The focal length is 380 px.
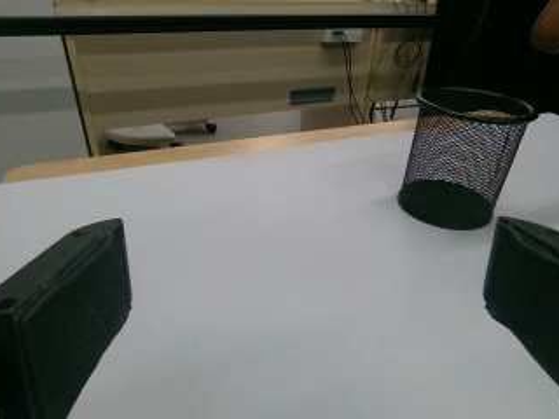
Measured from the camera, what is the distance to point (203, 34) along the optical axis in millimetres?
1323

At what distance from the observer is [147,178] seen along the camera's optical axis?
1.255ft

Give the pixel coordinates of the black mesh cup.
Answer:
[462,157]

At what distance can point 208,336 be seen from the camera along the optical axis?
216 millimetres

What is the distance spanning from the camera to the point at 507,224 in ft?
0.281

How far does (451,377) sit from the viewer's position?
0.656 ft

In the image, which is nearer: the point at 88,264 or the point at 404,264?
the point at 88,264

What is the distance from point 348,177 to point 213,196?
144mm

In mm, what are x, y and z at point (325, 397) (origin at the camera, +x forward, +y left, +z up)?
(187, -23, -93)

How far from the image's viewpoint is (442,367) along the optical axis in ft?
0.673

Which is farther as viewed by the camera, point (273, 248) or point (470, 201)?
point (470, 201)

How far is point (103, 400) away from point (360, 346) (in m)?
0.136

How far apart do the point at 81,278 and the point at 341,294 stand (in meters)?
0.202

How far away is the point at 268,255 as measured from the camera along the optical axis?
0.929 ft

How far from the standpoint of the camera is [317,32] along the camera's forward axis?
148.9 centimetres

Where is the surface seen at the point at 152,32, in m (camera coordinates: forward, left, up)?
(0.980, 0.333, 0.466)

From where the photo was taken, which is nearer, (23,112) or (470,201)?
(470,201)

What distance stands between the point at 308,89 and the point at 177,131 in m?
0.864
